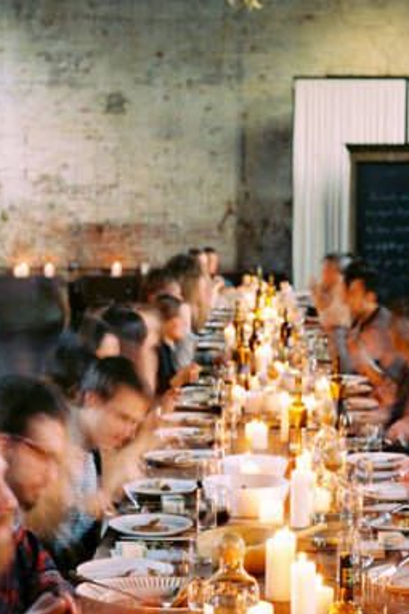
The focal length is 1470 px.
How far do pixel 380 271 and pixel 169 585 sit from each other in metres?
12.3

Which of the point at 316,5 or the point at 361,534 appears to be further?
the point at 316,5

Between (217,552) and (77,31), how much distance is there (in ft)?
43.0

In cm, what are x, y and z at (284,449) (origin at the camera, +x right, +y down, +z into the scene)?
(29, 52, 533)

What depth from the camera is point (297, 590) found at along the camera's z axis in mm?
2910

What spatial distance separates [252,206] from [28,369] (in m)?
4.45

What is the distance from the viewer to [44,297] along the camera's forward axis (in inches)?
549

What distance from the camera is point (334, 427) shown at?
17.2 ft

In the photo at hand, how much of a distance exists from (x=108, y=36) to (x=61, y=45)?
0.51m

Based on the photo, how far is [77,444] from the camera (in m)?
4.39

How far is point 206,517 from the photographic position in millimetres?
3861

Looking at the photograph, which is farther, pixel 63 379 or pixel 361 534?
pixel 63 379

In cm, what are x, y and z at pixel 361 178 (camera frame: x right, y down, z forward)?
(164, -134, 1548)

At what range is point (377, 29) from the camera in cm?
1572

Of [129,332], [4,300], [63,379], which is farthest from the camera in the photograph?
[4,300]

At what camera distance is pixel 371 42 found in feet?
51.7

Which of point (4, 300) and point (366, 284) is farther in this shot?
point (4, 300)

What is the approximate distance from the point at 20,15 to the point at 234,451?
11366 millimetres

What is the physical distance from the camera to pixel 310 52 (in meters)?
15.7

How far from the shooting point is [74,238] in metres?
15.9

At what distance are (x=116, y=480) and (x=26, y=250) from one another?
36.5 ft

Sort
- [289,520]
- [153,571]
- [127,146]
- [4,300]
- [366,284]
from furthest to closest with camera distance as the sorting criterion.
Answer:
[127,146]
[4,300]
[366,284]
[289,520]
[153,571]

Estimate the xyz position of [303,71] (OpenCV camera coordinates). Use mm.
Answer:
(1053, -2485, 15739)
